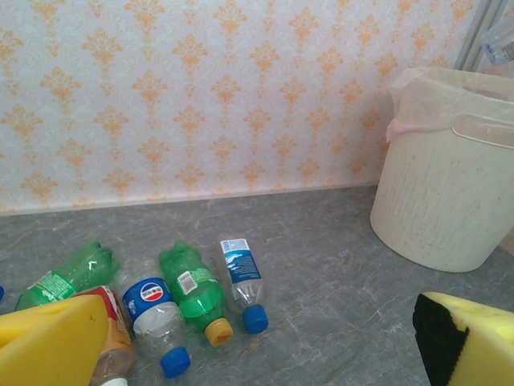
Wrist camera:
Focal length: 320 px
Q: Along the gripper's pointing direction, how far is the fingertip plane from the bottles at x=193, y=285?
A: 23.7 cm.
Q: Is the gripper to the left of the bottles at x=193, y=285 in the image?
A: No.
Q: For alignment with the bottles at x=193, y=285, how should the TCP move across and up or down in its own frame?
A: Left: 8.0 cm, then down: 20.6 cm.
